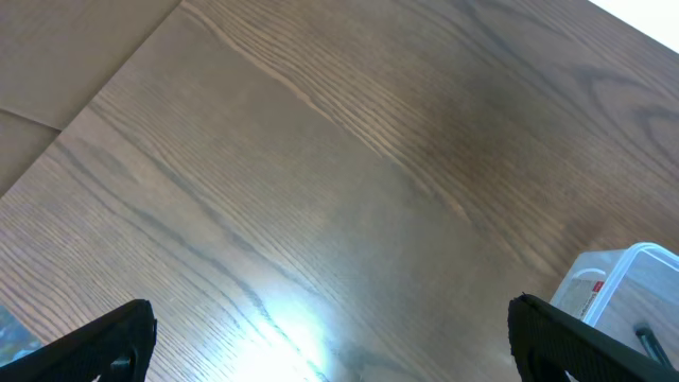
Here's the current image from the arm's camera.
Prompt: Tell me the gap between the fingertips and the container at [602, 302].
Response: Close to 33.2 cm.

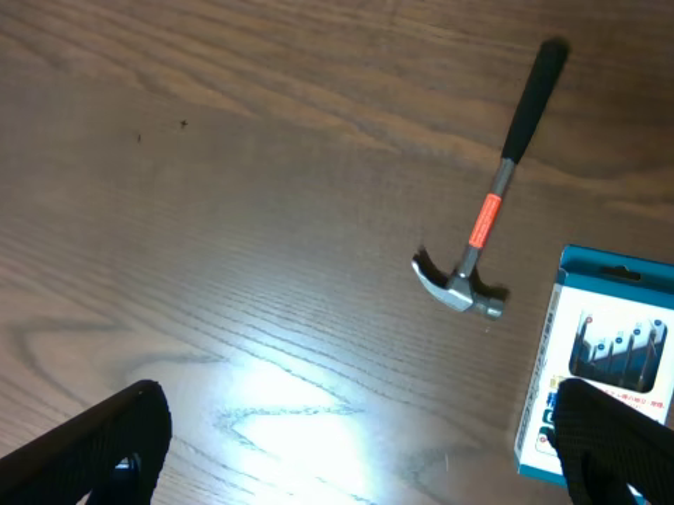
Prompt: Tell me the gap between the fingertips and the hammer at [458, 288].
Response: Close to 21.5 cm.

